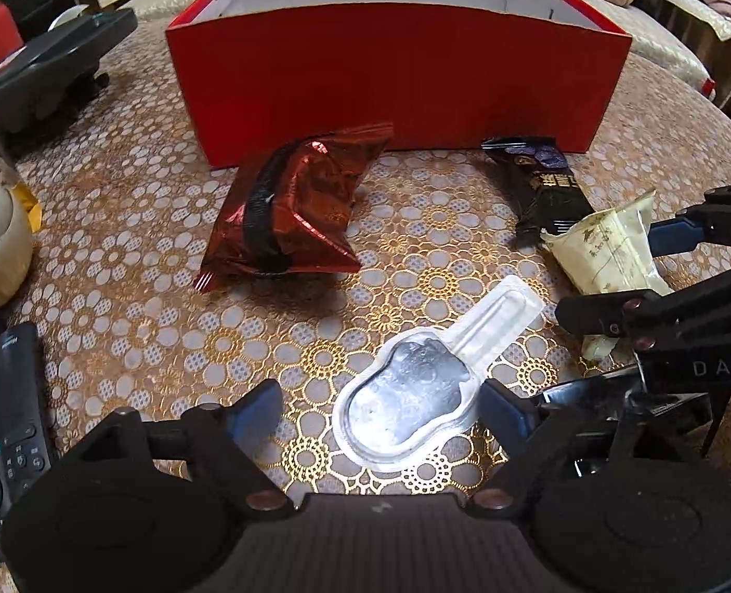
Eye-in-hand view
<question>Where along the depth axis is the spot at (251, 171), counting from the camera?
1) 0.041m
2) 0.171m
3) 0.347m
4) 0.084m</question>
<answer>2) 0.171m</answer>
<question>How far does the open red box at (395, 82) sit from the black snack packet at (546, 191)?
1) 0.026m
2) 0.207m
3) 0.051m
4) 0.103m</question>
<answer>4) 0.103m</answer>
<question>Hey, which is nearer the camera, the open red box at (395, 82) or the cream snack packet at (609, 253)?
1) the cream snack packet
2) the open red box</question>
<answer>1) the cream snack packet</answer>
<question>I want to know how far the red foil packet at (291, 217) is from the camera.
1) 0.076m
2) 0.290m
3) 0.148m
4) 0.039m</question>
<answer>3) 0.148m</answer>
